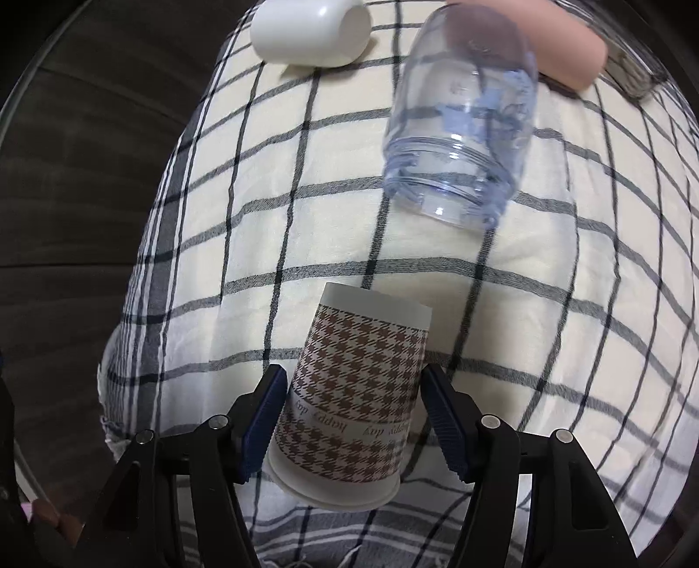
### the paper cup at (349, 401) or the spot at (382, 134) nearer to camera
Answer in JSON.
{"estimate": "paper cup at (349, 401)"}

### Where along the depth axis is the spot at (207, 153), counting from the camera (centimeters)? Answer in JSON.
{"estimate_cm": 18}

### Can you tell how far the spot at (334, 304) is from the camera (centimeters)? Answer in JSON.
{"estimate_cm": 11}

